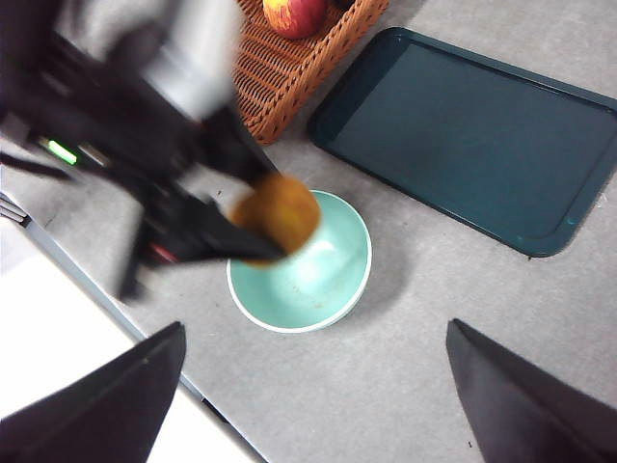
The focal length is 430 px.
Input: How far into the scene is the dark flat tray at (463, 135), counting from the camera in inches?
Output: About 16.1 in.
Input: How far into the scene is the fruit at (278, 213), counting from the camera in inches?
Output: About 10.6 in.
Input: How far into the scene is the desk at (424, 348), counting from the camera in inches?
Output: About 13.6 in.
Input: How far into the scene is the bowl at (333, 280), counting from the camera in inches?
Output: About 15.3 in.
Input: Find the distance between the bowl at (333, 280) and the dark flat tray at (463, 135). [inches]
Output: 7.2 in or so.
Input: The fruit at (278, 213) width in inches?
Output: It's about 1.9 in across.
Input: What is the distance between the desk at (424, 348) and the fruit at (278, 213), measured point to point in inches?
Output: Straight line: 6.7 in.
